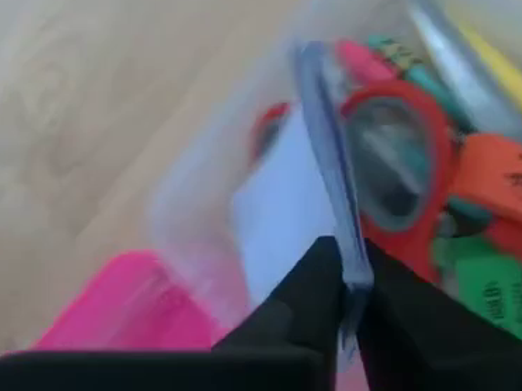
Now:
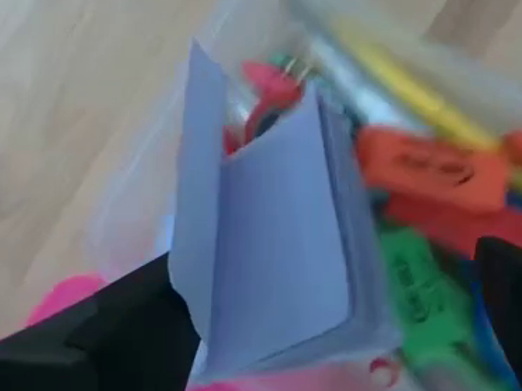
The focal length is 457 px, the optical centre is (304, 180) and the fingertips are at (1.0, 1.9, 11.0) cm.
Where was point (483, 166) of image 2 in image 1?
out of view
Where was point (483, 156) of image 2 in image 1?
out of view
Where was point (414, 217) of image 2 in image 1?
[519, 246]
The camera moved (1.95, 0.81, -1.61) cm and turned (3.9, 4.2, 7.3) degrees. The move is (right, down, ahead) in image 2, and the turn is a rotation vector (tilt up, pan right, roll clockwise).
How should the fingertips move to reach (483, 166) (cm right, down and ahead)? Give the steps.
Match in image 1: out of view, so can't triangulate
Estimated depth ≈ 14.4 cm
Right of the camera = (x − centre x) × depth ÷ focal length = (483 − 304) × 14.4 ÷ 457 = 5.6 cm
Down from the camera = (y − centre y) × depth ÷ focal length = (166 − 180) × 14.4 ÷ 457 = -0.4 cm
Offset = (right, down, depth) − fingertips = (5.6, -0.4, 14.4) − (1.0, 1.9, 11.0) = (4.6, -2.3, 3.4) cm
If I closed now, would that point be between the fingertips? no
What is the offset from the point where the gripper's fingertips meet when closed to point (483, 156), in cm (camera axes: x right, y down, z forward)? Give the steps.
Match in image 1: out of view, so can't triangulate
Estimated depth ≈ 14.5 cm
Right of the camera = (x − centre x) × depth ÷ focal length = (483 − 304) × 14.5 ÷ 457 = 5.7 cm
Down from the camera = (y − centre y) × depth ÷ focal length = (156 − 180) × 14.5 ÷ 457 = -0.8 cm
Offset = (right, down, depth) − fingertips = (5.7, -0.8, 14.5) − (1.0, 1.9, 11.0) = (4.7, -2.7, 3.5) cm
If I closed now, would that point be between the fingertips? no
